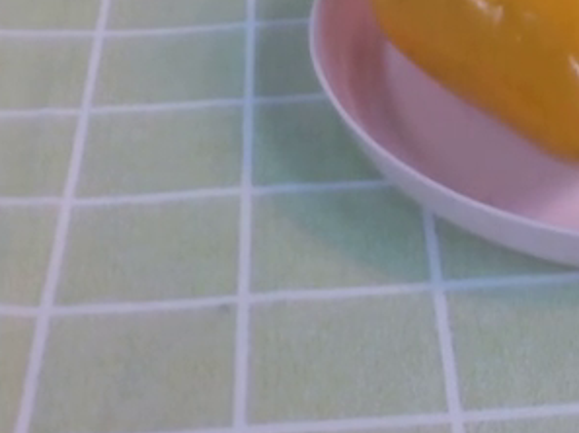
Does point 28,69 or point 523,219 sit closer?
point 523,219

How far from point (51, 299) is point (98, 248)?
0.020 m

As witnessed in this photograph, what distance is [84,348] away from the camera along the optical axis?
28.8 cm

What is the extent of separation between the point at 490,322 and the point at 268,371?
54 millimetres

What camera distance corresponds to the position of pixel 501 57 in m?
0.302

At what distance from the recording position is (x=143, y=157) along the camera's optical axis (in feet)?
1.110

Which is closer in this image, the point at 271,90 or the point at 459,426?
the point at 459,426

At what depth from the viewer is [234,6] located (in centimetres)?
39.2

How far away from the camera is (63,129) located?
1.149 feet

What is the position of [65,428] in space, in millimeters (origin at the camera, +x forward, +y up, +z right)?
(271, -47, -50)

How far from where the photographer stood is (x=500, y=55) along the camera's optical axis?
11.92 inches

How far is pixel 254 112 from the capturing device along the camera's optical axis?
35.0cm

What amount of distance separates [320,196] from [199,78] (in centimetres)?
6.7

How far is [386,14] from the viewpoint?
13.14 inches

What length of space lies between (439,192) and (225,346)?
0.215ft

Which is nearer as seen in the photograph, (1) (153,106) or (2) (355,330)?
(2) (355,330)

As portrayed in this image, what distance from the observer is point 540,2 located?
293 millimetres

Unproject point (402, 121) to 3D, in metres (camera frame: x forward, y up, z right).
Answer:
(0.333, 0.027, 0.032)

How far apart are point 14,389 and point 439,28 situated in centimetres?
14.3

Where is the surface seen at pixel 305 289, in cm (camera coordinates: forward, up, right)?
(29.6, -1.8, 0.4)
